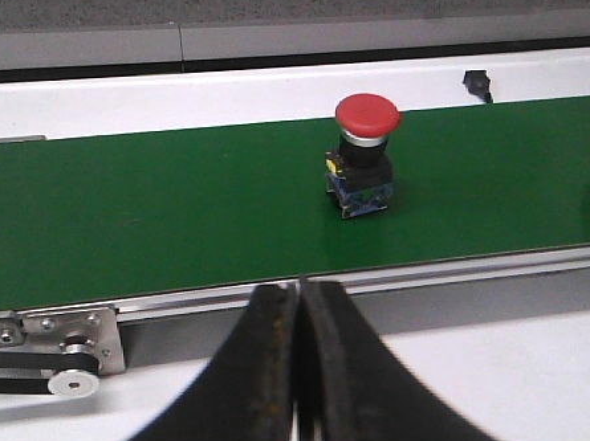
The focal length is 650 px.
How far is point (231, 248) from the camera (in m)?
0.40
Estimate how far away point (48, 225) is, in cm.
40.7
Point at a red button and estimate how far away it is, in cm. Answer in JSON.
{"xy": [367, 115], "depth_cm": 37.3}
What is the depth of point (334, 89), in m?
0.64
